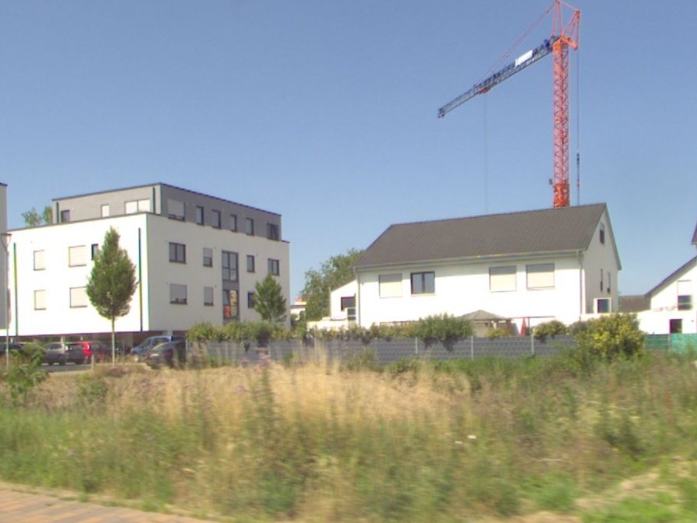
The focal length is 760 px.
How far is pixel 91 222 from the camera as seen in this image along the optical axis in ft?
178

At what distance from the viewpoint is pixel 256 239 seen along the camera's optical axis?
6448 centimetres

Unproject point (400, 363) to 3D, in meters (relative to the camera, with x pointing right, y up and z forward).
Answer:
(2.20, -4.19, 32.57)

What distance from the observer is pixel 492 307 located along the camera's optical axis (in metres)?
44.9

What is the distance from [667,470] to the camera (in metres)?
7.23

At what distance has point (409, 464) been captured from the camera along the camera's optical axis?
6497 millimetres

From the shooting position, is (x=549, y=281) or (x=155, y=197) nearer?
(x=549, y=281)

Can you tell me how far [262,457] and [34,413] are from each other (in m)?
5.20

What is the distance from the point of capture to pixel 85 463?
7.14 m

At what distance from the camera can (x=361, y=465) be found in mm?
6264

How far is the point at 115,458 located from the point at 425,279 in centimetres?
4074

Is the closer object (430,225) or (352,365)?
(352,365)

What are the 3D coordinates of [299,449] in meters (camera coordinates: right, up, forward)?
(-0.41, -1.53, 6.34)

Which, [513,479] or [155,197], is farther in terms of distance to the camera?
[155,197]

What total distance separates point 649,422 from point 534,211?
4101cm

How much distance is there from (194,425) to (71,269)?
2013 inches

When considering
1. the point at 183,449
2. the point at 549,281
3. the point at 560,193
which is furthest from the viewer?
the point at 560,193

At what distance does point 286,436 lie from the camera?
6534 millimetres

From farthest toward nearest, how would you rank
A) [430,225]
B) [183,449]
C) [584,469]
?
[430,225]
[584,469]
[183,449]

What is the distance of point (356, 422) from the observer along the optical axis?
6353mm

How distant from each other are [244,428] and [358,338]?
28.5 m

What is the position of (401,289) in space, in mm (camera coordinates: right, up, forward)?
(3211, -1691, 47667)

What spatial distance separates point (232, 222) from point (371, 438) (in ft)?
184
